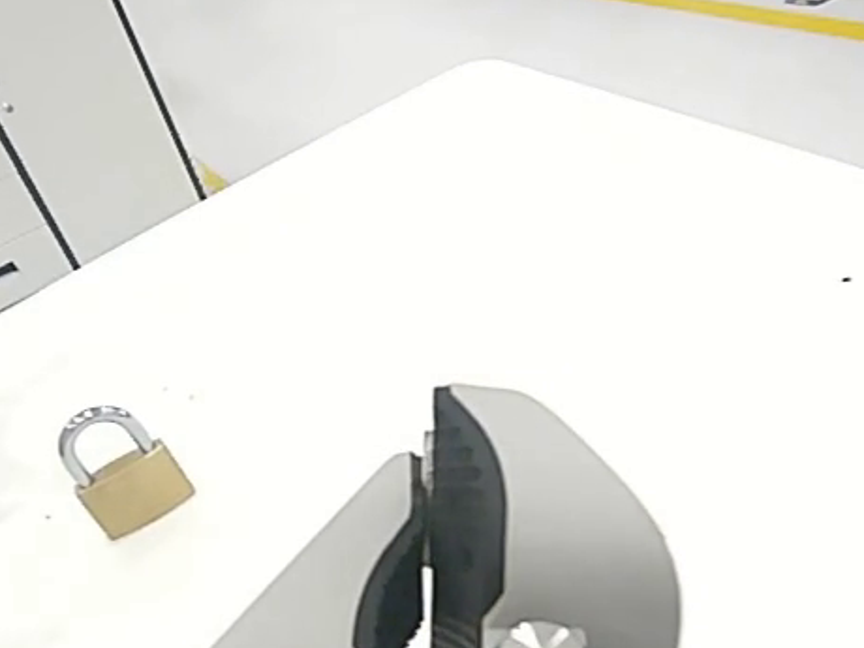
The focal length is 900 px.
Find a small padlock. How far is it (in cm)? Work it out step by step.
Location: (132, 491)
Edge pixels: (77, 493), (154, 442)
Size in pixels = sqrt((154 - 77)^2 + (493 - 442)^2) = 92 px
Actual size ≈ 4.2 cm
Depth = focal length * actual size / size in pixels = 900 * 4.2 / 92 = 41.1 cm
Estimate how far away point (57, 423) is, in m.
0.512
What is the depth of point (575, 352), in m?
0.409
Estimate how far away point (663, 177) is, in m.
0.493
